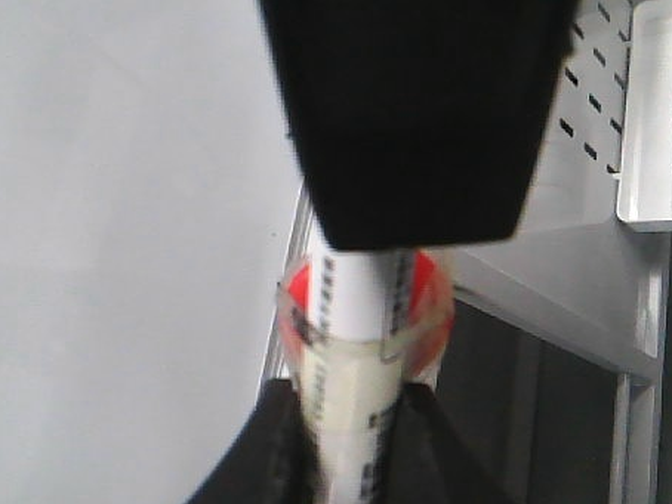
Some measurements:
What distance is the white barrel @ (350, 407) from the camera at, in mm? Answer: about 106 mm
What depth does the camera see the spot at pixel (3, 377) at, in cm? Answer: about 20.3 cm
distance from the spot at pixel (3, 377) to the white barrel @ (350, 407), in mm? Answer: about 134 mm
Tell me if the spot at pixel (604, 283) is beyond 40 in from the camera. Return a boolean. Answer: false
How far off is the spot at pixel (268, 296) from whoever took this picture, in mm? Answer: about 276 mm
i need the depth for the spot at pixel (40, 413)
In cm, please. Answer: about 21.0 cm
